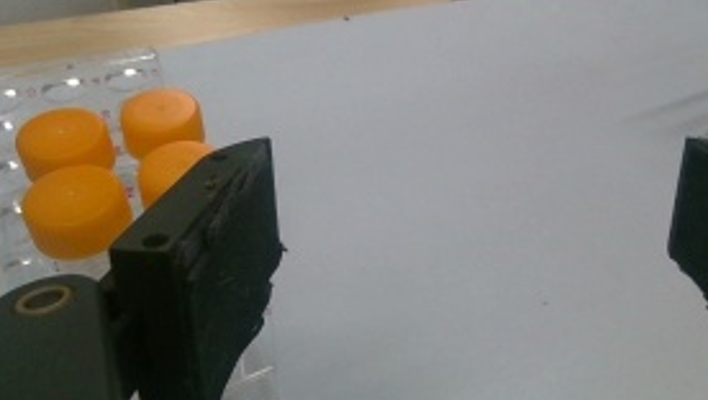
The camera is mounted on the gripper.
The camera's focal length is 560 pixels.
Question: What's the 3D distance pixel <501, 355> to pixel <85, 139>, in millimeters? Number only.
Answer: 185

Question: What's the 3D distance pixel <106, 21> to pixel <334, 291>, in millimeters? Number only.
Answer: 321

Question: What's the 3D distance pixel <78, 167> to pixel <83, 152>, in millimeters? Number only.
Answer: 8

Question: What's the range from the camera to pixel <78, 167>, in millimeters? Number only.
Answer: 140

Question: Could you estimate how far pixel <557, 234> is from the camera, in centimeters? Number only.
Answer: 29.7

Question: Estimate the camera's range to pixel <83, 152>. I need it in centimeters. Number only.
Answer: 14.6

